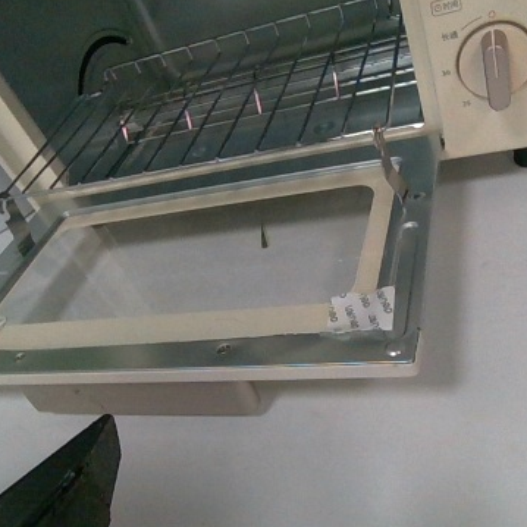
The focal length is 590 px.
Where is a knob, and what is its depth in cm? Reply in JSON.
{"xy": [495, 60], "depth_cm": 26.7}
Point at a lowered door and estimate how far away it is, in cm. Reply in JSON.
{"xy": [181, 344], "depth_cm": 26.4}
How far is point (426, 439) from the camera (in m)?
0.238
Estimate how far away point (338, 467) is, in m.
0.241
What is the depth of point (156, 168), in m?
0.400
